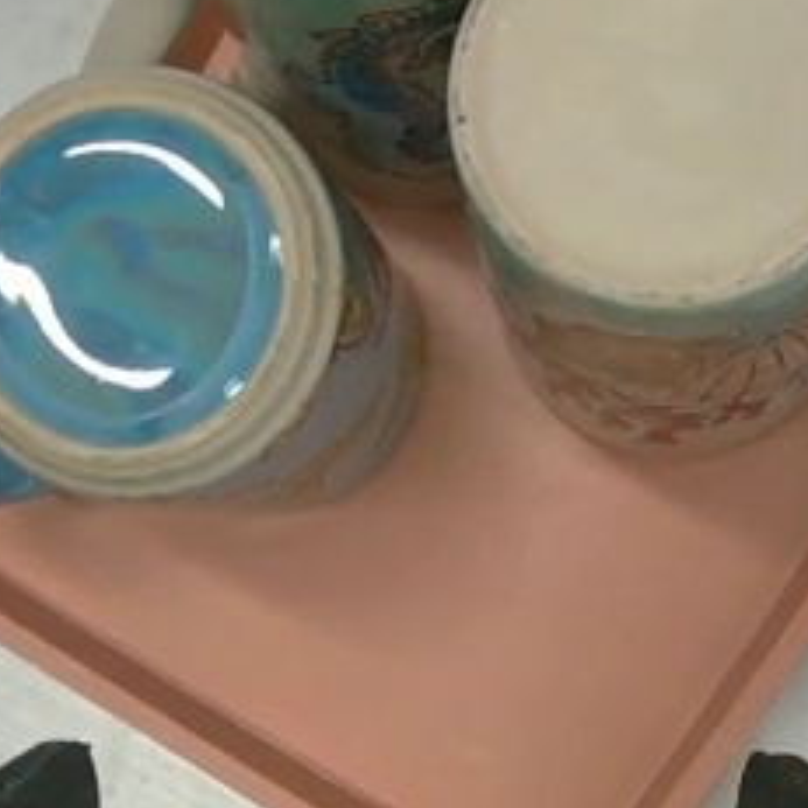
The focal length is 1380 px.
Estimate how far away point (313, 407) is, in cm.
27.1
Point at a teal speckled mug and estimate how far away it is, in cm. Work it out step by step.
Position in the image: (173, 320)
Endpoints: (131, 75), (135, 498)
Apparent span = √((135 - 131)² + (498 - 75)²) = 423 px
True span ≈ 8.0 cm
Depth = focal length · true span / apparent span = 1380 · 8.0 / 423 = 26.1 cm
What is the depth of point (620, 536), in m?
0.364
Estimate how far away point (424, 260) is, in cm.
37.1
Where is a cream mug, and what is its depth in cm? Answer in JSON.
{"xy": [701, 127], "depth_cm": 22.1}
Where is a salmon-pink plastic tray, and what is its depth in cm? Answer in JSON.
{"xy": [491, 669], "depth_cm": 37.0}
